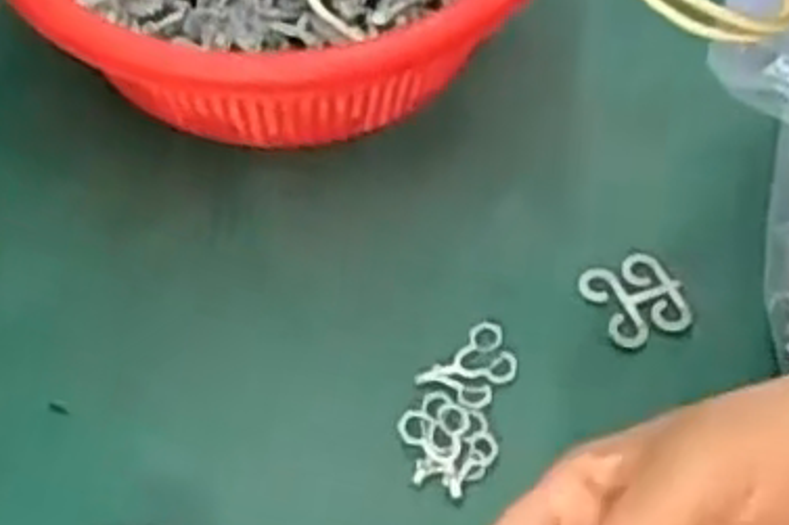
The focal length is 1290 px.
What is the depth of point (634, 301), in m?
0.489
